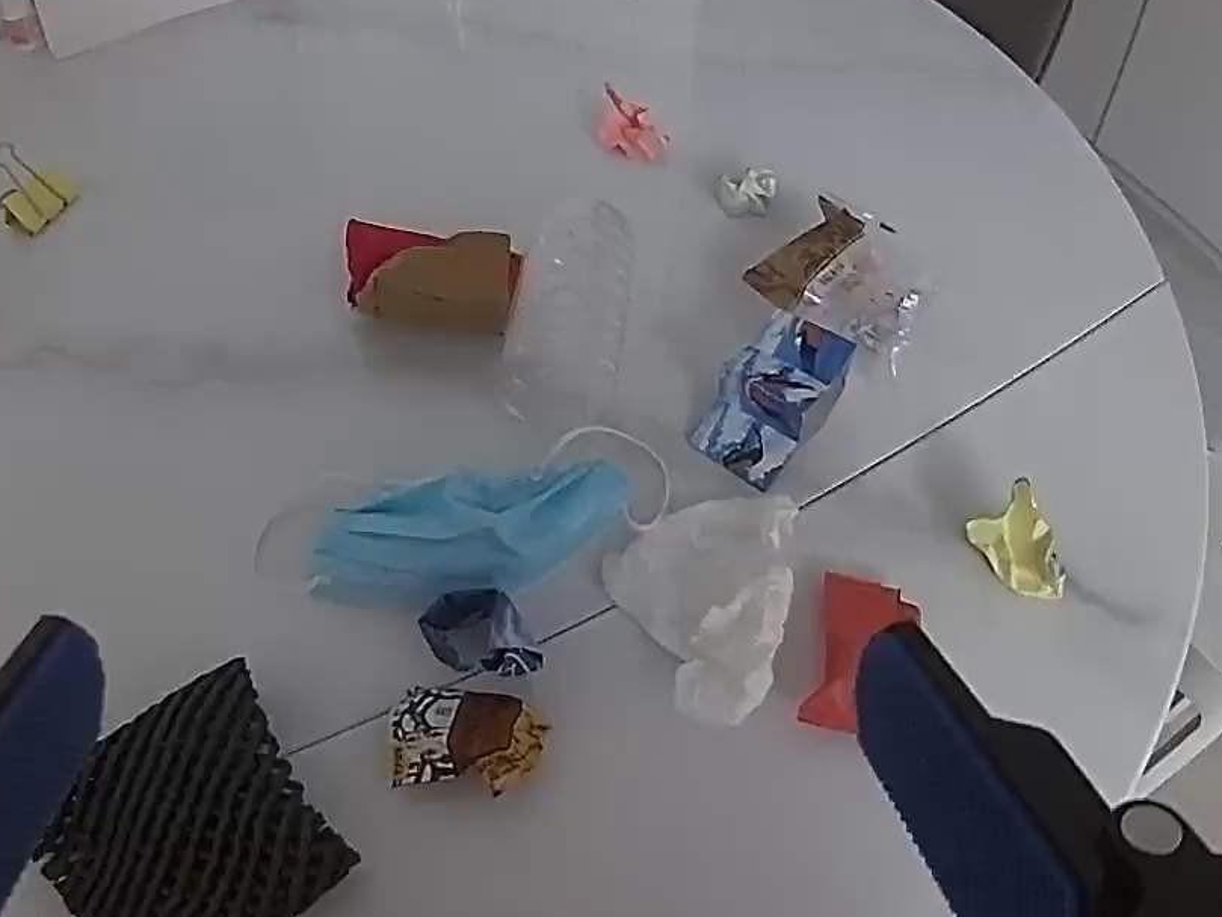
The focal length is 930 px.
What horizontal direction, left or right, takes the blue wrapper at (775,392) to the yellow clip at (44,194) in this picture? Answer in JSON.
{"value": "left"}
The red packet at (858,603) is where the yellow clip at (44,194) needs to go. Does it have to move closer to the camera or farther from the camera? Answer in JSON.
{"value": "closer"}
Answer right or left: where is the red packet at (858,603) relative to the yellow clip at (44,194) in the photo? Answer in JSON.
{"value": "right"}
Relative to the red packet at (858,603), is the yellow clip at (44,194) up or down in the image? Answer in JSON.
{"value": "up"}
If you start at the red packet at (858,603) and move toward the blue wrapper at (775,392) in the picture, do you go down or up? Answer in JSON.
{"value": "up"}
